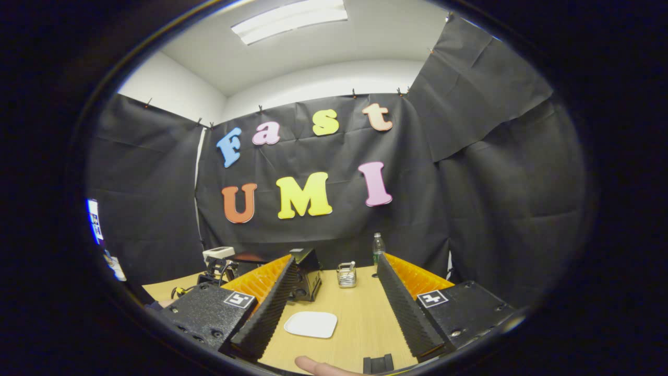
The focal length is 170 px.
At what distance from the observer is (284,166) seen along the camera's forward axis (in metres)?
1.159

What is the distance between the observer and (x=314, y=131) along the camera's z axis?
1217 mm

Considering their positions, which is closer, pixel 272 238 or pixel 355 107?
pixel 272 238

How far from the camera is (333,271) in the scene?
83.1cm

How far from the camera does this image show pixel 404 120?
109.0 centimetres

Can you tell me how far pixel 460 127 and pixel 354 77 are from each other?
5.873 ft

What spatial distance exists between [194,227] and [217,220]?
0.255 m

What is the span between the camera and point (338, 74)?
1.802 meters

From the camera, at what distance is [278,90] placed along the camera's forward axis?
1.929m

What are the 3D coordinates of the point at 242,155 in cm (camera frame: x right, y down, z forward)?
(-76.9, -34.1, 122.0)

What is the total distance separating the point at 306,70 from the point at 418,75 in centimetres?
200.2

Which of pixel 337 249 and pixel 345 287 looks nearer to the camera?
pixel 345 287

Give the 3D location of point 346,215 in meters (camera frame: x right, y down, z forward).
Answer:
(0.071, 0.164, 1.023)

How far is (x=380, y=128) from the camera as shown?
44.46 inches

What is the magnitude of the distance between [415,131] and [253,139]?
1296 mm

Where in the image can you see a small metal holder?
[347,275]

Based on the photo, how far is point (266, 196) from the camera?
43.28 inches
